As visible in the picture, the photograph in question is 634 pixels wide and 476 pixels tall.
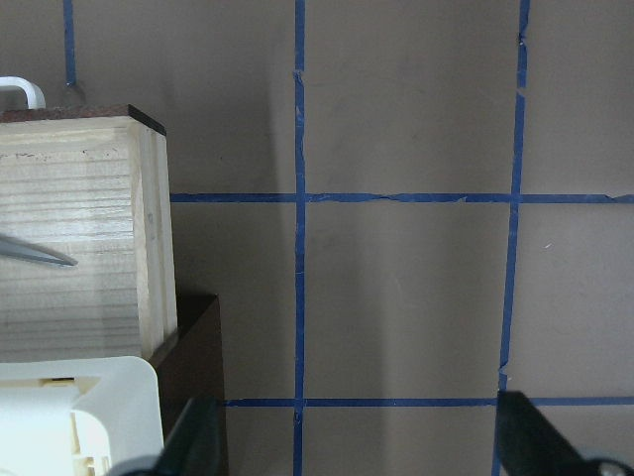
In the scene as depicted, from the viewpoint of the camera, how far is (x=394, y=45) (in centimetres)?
48.9

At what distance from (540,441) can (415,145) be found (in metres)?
0.417

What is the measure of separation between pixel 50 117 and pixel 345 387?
402 mm

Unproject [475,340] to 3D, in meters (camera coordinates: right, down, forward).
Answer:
(0.177, 0.123, 0.533)

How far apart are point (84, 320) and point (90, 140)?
0.154 m

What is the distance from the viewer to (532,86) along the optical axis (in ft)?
1.631

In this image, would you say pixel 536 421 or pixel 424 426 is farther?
pixel 424 426

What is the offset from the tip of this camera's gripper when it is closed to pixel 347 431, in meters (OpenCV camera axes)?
(0.018, 0.174, 0.384)

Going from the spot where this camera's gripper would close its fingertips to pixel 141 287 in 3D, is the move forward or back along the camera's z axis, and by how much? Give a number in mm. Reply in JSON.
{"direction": "forward", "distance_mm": 183}

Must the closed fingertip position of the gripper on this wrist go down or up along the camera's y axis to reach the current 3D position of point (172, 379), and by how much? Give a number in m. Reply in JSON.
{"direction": "down", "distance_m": 0.053}

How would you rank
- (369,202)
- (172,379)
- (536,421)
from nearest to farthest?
(536,421) → (172,379) → (369,202)

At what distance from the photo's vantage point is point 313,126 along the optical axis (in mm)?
498

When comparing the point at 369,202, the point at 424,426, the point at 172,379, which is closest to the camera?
the point at 172,379

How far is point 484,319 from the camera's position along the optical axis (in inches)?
20.86

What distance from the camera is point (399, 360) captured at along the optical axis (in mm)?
534

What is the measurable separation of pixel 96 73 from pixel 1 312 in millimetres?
259

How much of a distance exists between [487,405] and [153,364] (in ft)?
1.307

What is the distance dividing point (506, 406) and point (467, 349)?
420mm

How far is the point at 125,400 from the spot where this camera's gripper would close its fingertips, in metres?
0.173

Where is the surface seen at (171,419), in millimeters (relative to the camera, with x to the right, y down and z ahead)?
(-116, 143, 352)

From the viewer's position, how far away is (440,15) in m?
0.486

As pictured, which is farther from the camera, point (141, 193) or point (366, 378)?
point (366, 378)

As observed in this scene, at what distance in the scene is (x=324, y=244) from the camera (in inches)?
20.25

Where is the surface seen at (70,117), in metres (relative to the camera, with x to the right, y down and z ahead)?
(-0.181, -0.084, 0.327)

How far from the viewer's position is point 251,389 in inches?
21.02

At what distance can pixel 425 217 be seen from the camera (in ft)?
1.684

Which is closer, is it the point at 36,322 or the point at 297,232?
the point at 36,322
